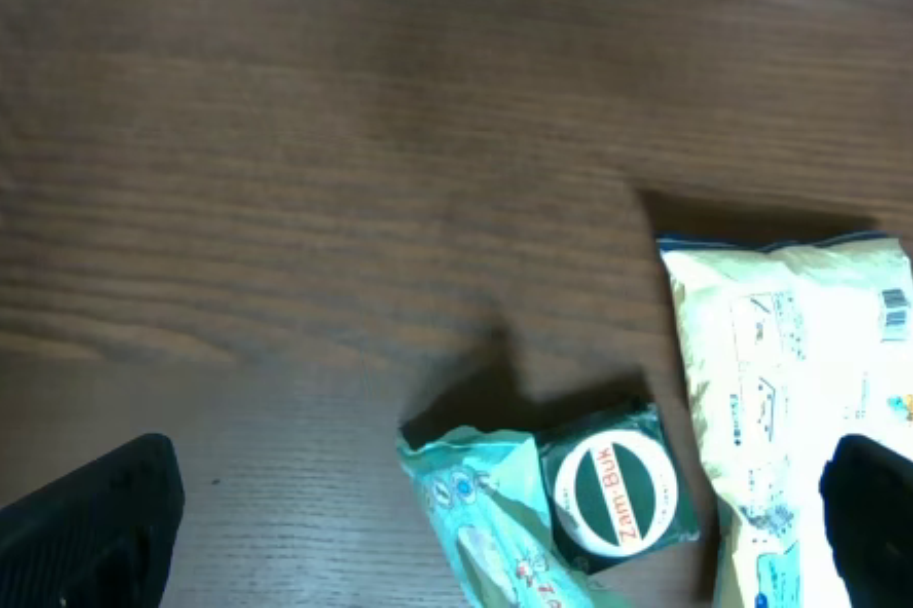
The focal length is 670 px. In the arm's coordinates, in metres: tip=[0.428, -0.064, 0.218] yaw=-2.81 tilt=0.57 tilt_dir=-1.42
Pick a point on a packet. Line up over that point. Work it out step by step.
Packet: at (805, 339)
Where the gripper would land: (437, 360)
Offset right in the image: about 0.148 m
Offset up in the image: about 0.013 m
Image right, in the arm's axes = (cos(yaw), sin(yaw)) = (cos(-2.81), sin(-2.81)) = (-0.946, -0.326)
Image up, in the arm's axes = (-sin(yaw), cos(yaw)) = (0.326, -0.946)
Move = offset right * image right + offset up * image up = 0.148 * (-0.946, -0.326) + 0.013 * (0.326, -0.946) = (-0.136, -0.061) m
Goal = tip + move = (0.428, -0.064) + (-0.136, -0.061) = (0.292, -0.125) m
Distance to move = sqrt((-0.136)^2 + (-0.061)^2) = 0.149 m
Lined up before moving (within 0.02 m)? 0.149 >= 0.02, so no
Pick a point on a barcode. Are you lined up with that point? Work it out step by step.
Barcode: at (895, 300)
Where the gripper would land: (437, 360)
Offset right in the image: about 0.200 m
Offset up in the image: about 0.031 m
Image right, in the arm's axes = (cos(yaw), sin(yaw)) = (cos(-2.81), sin(-2.81)) = (-0.946, -0.326)
Image up, in the arm's axes = (-sin(yaw), cos(yaw)) = (0.326, -0.946)
Move = offset right * image right + offset up * image up = 0.200 * (-0.946, -0.326) + 0.031 * (0.326, -0.946) = (-0.179, -0.095) m
Goal = tip + move = (0.428, -0.064) + (-0.179, -0.095) = (0.249, -0.159) m
Distance to move = sqrt((-0.179)^2 + (-0.095)^2) = 0.203 m
Lined up (within 0.02 m)? 0.203 >= 0.02, so no
